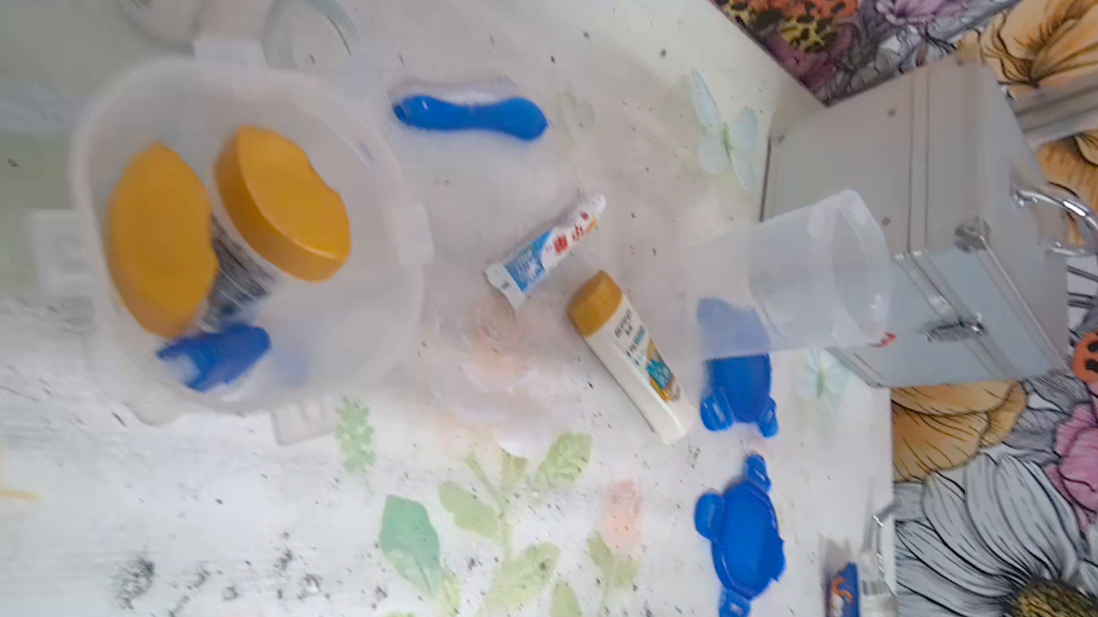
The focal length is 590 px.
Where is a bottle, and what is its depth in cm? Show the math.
Position in the image: (605, 315)
Endpoints: (582, 285), (685, 432)
Size in pixels = sqrt((685 - 582)^2 + (432 - 285)^2) = 179 px
Physical size ≈ 12.1 cm
Depth = focal length * physical size / size in pixels = 590 * 12.1 / 179 = 39.9 cm
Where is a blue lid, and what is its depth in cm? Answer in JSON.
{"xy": [207, 359], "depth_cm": 16.4}
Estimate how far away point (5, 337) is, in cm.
21.6
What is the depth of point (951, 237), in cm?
41.3
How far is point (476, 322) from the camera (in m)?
0.345
